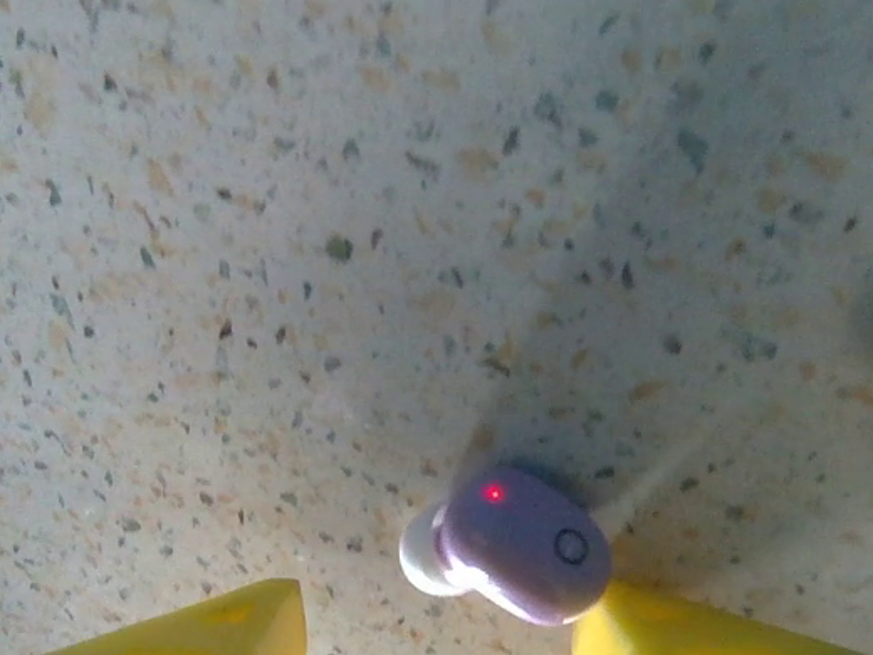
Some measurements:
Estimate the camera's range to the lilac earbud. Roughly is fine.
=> roughly 0.08 m
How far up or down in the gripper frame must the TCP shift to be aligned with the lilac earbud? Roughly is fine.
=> up 0.02 m
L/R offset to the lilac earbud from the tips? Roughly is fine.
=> right 0.01 m
